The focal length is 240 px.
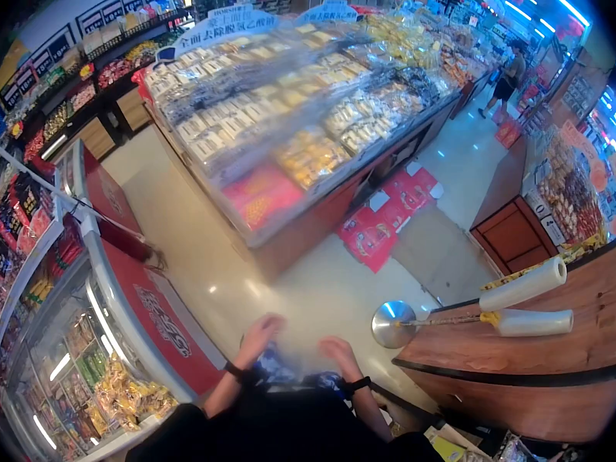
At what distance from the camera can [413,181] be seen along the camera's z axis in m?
1.969

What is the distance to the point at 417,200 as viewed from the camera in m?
1.843

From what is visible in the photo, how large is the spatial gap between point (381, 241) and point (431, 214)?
524 mm

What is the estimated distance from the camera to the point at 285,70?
853 millimetres

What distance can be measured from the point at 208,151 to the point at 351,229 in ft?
4.091

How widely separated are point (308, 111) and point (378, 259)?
1.193 metres

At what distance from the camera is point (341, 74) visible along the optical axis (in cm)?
94.4

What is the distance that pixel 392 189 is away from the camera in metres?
1.918

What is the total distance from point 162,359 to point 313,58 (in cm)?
140.6

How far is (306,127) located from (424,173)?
1.590 m

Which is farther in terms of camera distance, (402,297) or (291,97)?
(402,297)

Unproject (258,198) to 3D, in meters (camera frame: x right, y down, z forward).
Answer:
(-0.186, -0.123, 0.870)

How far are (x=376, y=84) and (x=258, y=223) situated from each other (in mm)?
973

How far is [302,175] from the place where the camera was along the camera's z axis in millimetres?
873

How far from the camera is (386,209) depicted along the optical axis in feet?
5.953

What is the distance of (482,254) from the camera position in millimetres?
1670

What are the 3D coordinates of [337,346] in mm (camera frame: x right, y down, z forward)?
(73, 284, 532)

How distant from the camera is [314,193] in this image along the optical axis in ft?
3.123

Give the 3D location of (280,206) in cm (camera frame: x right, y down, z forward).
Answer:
(-10.0, -8.8, 86.0)
